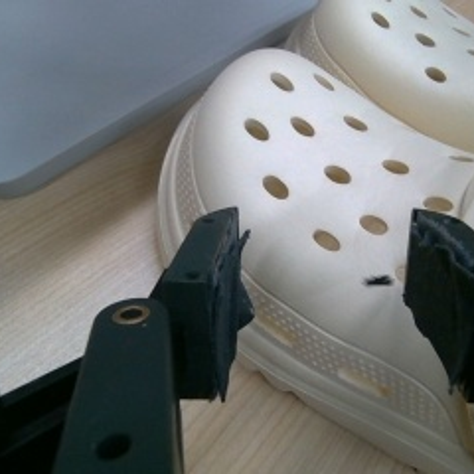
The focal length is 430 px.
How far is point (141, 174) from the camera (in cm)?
20.0
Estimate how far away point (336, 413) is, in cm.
15.4
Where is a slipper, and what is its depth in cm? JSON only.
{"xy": [289, 151], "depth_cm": 14.7}
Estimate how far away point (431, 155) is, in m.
0.151
